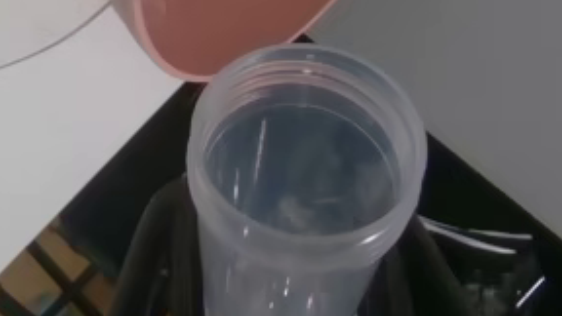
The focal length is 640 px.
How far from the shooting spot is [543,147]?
0.58 m

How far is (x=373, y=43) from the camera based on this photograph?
2.214 ft

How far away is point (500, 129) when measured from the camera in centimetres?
61.2

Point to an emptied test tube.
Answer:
(291, 223)

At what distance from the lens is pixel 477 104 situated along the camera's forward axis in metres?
0.61

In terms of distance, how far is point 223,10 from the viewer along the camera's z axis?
0.26 m

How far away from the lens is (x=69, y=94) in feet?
1.00

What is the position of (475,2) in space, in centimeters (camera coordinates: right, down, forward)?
(13.8, -11.0, 48.5)

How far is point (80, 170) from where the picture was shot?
1.192ft

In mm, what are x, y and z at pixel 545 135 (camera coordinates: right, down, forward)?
(220, -17, 558)

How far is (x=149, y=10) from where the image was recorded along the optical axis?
9.24 inches
